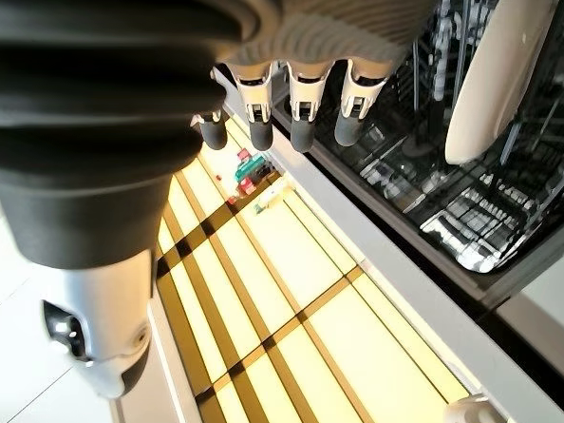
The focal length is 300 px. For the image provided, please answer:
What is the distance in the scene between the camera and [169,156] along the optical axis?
0.189ft

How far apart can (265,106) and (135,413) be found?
3.421 feet

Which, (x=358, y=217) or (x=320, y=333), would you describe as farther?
(x=320, y=333)

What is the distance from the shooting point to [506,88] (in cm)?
25.8

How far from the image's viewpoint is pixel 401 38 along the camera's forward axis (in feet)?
0.276

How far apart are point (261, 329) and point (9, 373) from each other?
35.20 inches

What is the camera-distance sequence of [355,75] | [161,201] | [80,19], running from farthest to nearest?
[355,75] > [161,201] > [80,19]

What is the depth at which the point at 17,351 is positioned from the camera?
38.85 inches

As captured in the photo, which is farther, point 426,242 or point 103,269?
point 426,242

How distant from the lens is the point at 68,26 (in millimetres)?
41

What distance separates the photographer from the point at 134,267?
6.3cm

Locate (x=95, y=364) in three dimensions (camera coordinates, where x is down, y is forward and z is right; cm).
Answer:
(3.6, 6.7, -4.4)

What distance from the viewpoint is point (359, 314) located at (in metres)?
1.051

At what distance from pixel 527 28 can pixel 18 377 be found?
4.784 ft

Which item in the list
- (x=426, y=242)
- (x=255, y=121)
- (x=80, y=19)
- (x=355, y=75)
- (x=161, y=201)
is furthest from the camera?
(x=426, y=242)

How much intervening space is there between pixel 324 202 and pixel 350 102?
1.000 feet

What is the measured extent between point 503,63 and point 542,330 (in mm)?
247

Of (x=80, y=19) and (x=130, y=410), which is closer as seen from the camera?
(x=80, y=19)

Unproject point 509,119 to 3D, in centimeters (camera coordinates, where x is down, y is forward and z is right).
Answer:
(-8.8, 30.7, 21.8)

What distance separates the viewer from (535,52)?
259mm

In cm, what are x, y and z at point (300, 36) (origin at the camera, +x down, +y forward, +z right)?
(-4.3, 7.7, 0.4)

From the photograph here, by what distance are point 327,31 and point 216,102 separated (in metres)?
0.034

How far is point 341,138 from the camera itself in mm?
171
